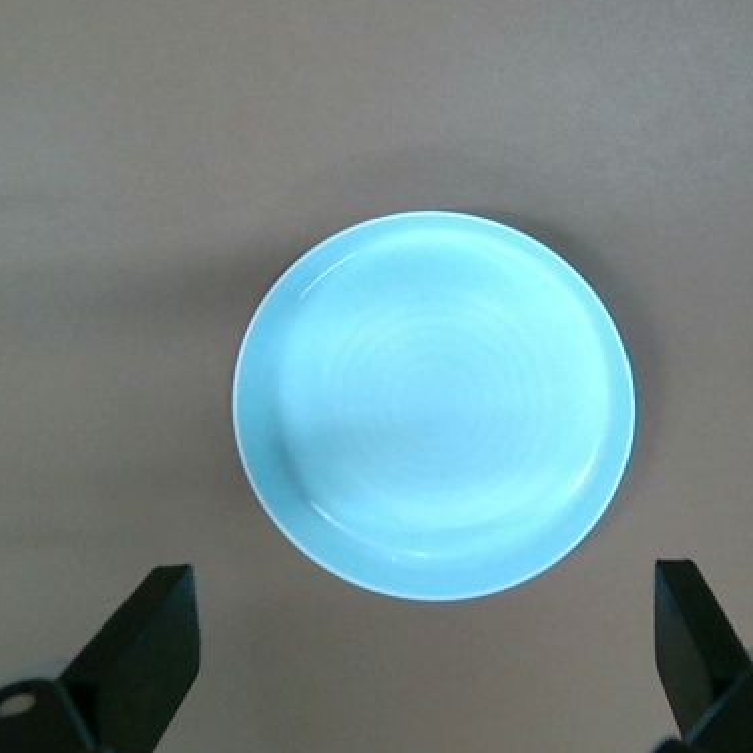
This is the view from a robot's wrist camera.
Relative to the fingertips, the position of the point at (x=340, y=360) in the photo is higher.
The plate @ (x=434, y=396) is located 218mm from the end effector's fingertips.
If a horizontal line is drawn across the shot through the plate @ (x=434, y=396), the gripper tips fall below it.
